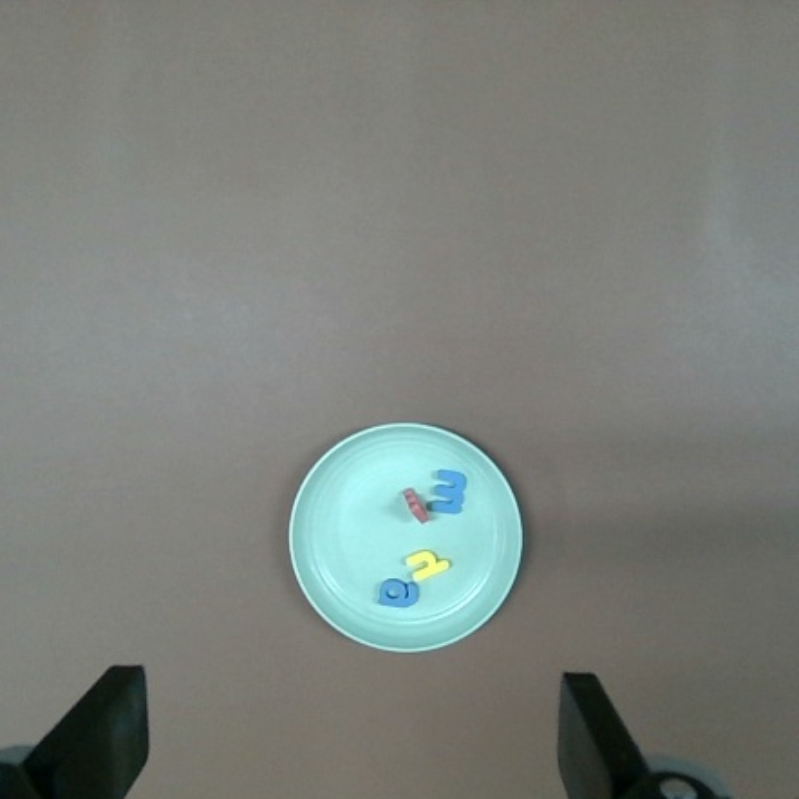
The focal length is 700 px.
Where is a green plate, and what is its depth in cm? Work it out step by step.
Position in the image: (355, 532)
Edges: (290, 537), (521, 537)
Apparent size = 521 - 290 = 231 px
Physical size ≈ 20.0 cm
Depth = focal length · physical size / apparent size = 700 · 20.0 / 231 = 60.6 cm
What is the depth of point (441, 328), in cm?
61.1
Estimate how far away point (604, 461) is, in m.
0.62
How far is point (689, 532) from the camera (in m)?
0.62
